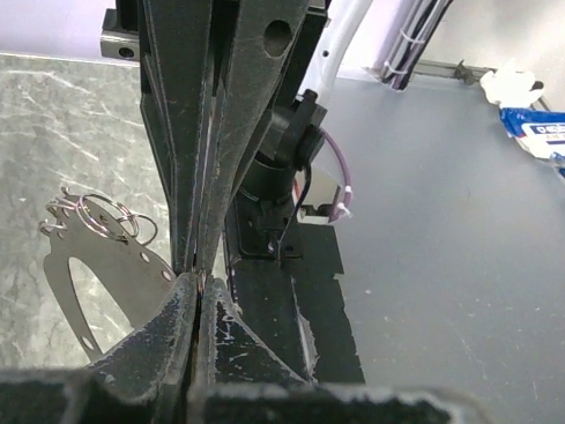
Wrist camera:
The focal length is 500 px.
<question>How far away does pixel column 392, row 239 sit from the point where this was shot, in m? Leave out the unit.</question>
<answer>0.597</answer>
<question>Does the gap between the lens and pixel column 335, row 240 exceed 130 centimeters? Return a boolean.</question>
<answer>False</answer>
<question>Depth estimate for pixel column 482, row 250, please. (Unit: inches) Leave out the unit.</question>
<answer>24.6</answer>
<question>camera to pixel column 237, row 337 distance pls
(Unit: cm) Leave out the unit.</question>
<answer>9.4</answer>
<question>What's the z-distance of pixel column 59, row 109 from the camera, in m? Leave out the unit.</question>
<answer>0.600</answer>
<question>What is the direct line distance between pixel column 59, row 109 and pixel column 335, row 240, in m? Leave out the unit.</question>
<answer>0.375</answer>
